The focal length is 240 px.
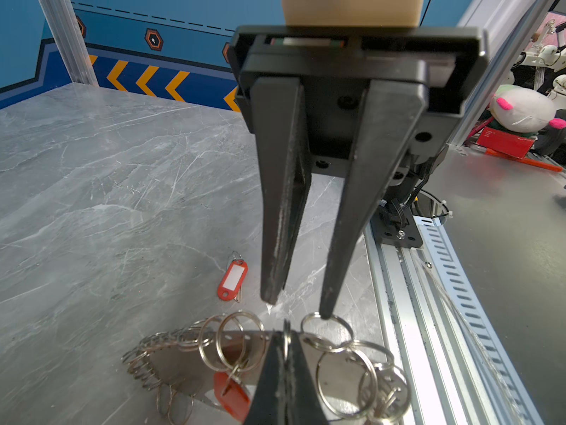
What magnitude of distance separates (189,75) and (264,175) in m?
0.67

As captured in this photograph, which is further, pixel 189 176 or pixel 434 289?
pixel 189 176

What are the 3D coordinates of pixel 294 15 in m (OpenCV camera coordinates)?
(0.005, -0.075, 0.096)

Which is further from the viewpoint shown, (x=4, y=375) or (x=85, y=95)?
(x=85, y=95)

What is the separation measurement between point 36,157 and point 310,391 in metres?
0.52

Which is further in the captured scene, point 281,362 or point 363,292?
point 363,292

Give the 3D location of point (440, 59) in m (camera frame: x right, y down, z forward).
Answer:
(0.058, -0.052, 0.086)

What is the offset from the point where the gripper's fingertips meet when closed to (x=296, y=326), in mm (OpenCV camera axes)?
(14, 60, 152)

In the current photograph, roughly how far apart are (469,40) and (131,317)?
0.986 feet

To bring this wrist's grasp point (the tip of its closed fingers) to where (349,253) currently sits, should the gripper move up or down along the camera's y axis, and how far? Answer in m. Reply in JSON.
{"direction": "up", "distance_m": 0.036}

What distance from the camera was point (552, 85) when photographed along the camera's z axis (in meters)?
0.89

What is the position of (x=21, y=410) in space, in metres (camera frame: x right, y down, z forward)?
(-0.192, 0.136, 0.179)

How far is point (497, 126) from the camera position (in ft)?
1.90

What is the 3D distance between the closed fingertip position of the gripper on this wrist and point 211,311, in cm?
17.4

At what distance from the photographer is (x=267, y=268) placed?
0.290 feet

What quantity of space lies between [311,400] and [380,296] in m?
0.25

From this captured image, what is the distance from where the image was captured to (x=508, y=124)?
54.3 centimetres

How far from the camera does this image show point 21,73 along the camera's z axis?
0.53 m

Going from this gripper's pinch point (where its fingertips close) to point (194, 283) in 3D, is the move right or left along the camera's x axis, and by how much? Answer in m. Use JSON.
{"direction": "left", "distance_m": 0.098}

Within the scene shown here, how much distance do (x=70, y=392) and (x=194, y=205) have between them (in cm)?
21.5

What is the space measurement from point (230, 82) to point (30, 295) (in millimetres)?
565

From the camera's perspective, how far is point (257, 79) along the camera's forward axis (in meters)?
0.09

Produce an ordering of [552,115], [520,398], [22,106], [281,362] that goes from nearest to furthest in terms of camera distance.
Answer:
[281,362]
[520,398]
[22,106]
[552,115]

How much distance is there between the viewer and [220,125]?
0.53m

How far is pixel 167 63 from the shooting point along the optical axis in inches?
24.13

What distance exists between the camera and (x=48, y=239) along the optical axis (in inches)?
11.09

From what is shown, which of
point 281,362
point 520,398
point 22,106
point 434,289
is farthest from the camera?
point 22,106
